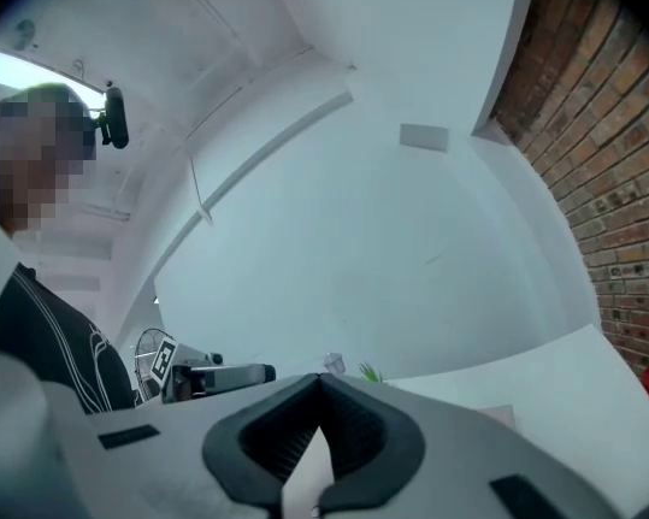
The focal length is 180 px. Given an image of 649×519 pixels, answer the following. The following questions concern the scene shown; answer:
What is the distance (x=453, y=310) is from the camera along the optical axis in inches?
24.81

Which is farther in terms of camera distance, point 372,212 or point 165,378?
point 372,212

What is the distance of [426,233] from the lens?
2.338 feet

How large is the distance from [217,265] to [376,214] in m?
0.979

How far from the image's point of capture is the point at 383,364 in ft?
2.246

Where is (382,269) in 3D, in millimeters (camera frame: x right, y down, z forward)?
(245, 39, 752)

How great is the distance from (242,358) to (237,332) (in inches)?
6.04

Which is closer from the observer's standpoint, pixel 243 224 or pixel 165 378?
pixel 165 378

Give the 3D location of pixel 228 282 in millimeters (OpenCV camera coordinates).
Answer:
(-580, 130, 1014)

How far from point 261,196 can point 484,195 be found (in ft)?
3.693

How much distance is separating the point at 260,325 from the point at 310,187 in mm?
775

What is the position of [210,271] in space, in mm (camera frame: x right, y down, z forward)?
(-752, 68, 1082)

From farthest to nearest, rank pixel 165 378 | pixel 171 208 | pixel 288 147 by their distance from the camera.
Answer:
pixel 171 208 → pixel 288 147 → pixel 165 378

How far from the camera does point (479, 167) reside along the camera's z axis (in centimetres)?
56.6

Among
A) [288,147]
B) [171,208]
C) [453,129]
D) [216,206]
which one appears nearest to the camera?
[453,129]

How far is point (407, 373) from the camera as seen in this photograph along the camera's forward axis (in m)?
0.645

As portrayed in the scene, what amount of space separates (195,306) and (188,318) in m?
0.143

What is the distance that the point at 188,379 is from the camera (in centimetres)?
17.8

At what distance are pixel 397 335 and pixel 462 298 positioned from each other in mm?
311

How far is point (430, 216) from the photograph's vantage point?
717 millimetres

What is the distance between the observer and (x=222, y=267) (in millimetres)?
1046

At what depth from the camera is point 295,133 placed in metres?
1.013

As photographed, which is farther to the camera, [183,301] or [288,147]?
[183,301]
